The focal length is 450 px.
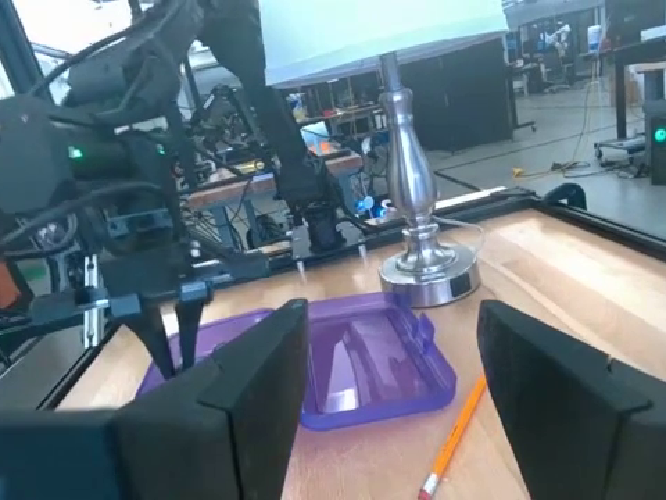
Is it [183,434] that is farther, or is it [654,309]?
[654,309]

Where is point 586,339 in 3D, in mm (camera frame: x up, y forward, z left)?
(-81, 393, -229)

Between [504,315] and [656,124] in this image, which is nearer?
[504,315]

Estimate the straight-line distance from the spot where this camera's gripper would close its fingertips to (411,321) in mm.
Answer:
389

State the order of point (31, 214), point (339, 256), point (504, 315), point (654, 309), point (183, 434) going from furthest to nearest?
point (339, 256) > point (654, 309) > point (31, 214) > point (504, 315) > point (183, 434)

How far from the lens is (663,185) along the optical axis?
3073mm

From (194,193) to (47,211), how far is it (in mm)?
1660

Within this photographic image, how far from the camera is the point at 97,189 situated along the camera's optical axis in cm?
33.1

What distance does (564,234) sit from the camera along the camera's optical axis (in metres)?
0.626

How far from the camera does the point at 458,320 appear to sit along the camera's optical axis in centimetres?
48.3

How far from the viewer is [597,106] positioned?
4.297m

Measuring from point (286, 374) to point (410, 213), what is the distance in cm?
47.3

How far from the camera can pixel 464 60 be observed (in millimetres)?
4494

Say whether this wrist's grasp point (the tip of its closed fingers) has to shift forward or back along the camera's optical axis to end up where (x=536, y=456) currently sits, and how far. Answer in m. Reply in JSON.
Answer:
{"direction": "back", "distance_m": 0.029}

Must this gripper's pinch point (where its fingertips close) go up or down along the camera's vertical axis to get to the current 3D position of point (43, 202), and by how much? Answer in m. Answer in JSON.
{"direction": "up", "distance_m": 0.049}

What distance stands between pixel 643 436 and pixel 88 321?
750 millimetres

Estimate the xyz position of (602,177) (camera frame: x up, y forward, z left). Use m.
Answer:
(0.602, 3.579, -2.232)

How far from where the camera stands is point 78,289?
1.205 ft

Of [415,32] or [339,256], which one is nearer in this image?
[415,32]

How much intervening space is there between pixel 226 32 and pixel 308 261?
36.2cm

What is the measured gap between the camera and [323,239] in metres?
0.771

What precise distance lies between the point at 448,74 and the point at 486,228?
14.186 ft

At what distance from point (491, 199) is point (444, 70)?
13.817 ft

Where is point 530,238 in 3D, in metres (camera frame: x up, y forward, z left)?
(0.017, 0.641, -0.289)

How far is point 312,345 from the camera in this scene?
509 millimetres

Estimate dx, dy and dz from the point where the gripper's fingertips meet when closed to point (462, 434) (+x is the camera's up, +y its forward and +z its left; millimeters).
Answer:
(-118, 220, -80)

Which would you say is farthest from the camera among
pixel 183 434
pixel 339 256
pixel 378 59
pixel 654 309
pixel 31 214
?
pixel 339 256
